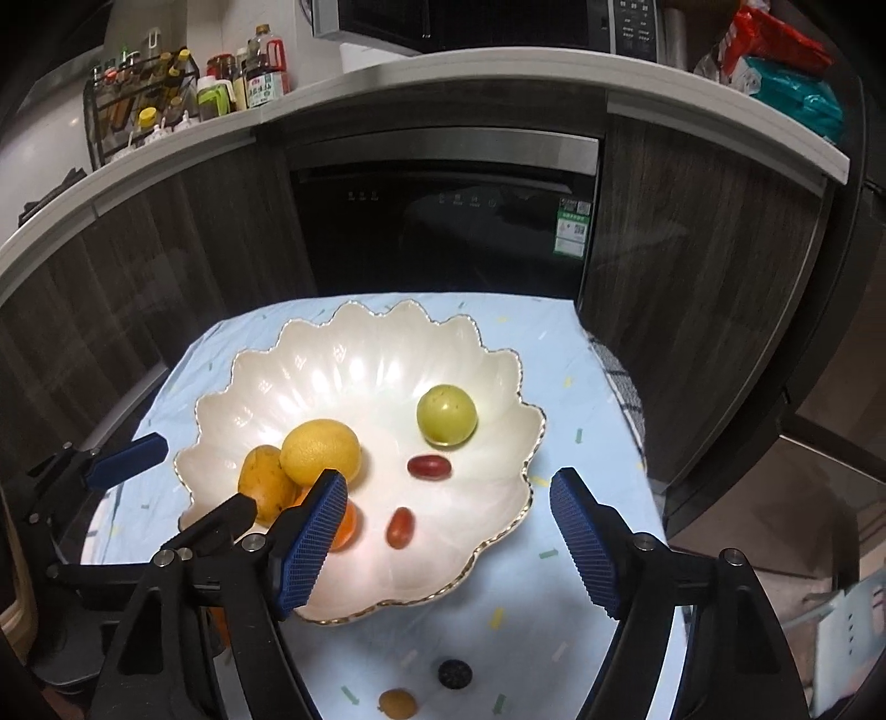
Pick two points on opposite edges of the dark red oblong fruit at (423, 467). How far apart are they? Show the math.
Actual size ≈ 3.4 cm
Edge pixels: (407, 467), (451, 467)
Size in pixels = 451 - 407 = 44 px
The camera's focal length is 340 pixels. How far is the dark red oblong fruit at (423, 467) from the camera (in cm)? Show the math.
Depth = focal length × actual size / size in pixels = 340 × 3.4 / 44 = 26.3 cm
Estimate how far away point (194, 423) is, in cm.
30.6
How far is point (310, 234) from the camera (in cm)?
65.1
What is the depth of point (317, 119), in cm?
44.3
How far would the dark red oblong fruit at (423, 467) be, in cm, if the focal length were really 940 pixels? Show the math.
Depth = focal length × actual size / size in pixels = 940 × 3.4 / 44 = 72.6 cm
